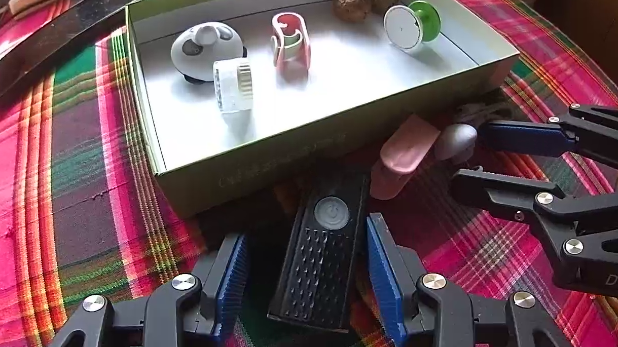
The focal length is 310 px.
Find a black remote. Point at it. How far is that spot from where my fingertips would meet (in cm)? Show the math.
Where the fingertips would meet: pixel (306, 223), depth: about 13.1 cm
Black remote: pixel (325, 254), depth: about 10.3 cm
Ahead = object depth - fingertip depth = 10.3 - 13.1 = -2.8 cm
Right of the fingertips: about 0.7 cm
Down from the fingertips: about 0.4 cm
Distance = sqrt(ahead^2 + right^2 + down^2) = sqrt((-2.8)^2 + 0.7^2 + 0.4^2) = 2.9 cm
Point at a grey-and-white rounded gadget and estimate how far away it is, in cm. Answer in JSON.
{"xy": [206, 46], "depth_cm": 16.9}
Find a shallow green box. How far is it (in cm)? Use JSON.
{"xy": [307, 148], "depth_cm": 12.9}
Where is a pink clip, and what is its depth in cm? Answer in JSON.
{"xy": [290, 44], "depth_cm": 19.0}
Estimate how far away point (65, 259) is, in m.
0.105
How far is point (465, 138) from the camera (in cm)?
14.1
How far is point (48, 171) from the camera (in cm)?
13.0
